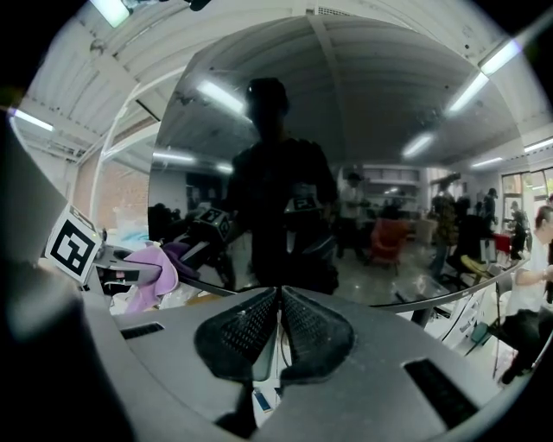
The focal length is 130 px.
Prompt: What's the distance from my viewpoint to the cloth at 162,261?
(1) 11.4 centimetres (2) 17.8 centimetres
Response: (2) 17.8 centimetres

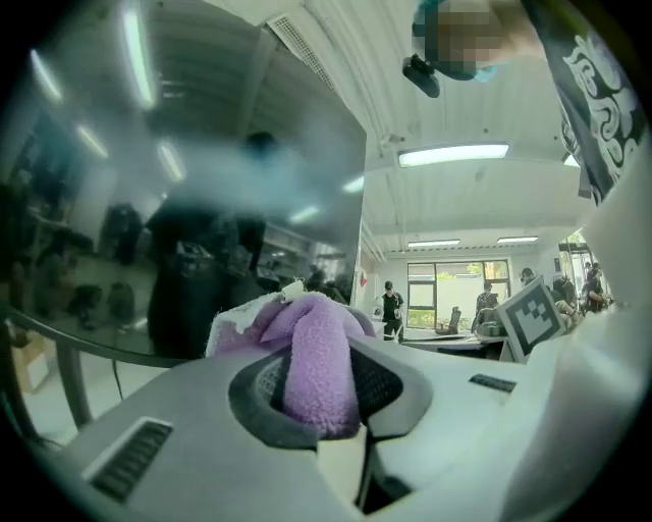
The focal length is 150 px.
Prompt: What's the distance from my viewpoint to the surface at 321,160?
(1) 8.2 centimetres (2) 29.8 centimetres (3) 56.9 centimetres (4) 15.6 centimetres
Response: (2) 29.8 centimetres

